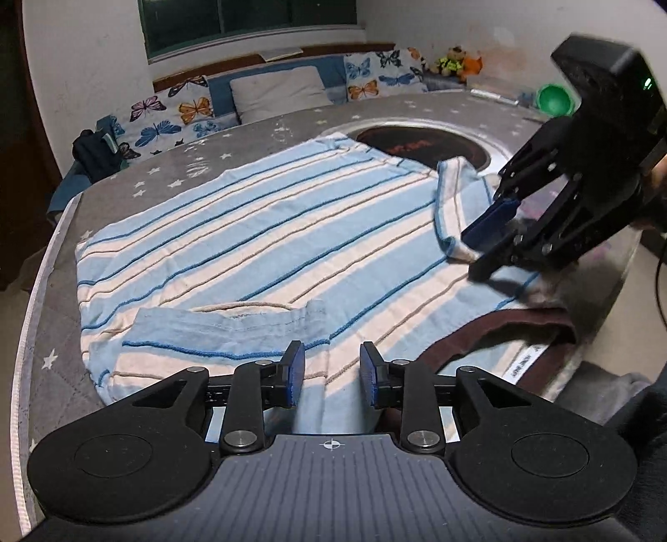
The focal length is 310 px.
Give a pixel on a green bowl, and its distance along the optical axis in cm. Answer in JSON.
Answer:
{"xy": [552, 98], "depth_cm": 134.2}

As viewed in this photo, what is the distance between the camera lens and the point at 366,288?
0.217m

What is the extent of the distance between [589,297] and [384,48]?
2896 millimetres

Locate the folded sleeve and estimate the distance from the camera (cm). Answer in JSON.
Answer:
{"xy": [225, 329], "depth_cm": 19.0}

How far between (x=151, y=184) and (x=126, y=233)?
16.5 centimetres

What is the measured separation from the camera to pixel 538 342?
0.546 feet

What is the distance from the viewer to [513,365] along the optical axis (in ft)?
0.523

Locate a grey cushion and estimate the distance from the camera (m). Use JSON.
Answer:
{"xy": [279, 91], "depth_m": 1.675}

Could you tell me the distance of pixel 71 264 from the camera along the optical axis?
0.282 meters

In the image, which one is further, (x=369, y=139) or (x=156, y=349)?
(x=369, y=139)

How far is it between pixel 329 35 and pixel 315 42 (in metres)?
0.185

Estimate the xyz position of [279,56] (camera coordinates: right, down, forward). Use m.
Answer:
(-0.388, -1.573, 1.843)

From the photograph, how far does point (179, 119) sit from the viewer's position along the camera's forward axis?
56.90 inches

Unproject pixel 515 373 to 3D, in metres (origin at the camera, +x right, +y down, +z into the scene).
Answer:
(0.108, 0.059, 0.155)

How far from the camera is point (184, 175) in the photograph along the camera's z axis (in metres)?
0.422

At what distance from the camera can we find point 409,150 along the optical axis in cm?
42.9

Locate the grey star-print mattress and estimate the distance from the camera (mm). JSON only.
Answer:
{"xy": [137, 183], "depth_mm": 433}

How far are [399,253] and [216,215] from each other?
0.189 meters

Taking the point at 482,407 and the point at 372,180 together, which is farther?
the point at 372,180

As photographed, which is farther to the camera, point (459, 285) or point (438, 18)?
point (438, 18)

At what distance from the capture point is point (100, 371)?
0.168 m
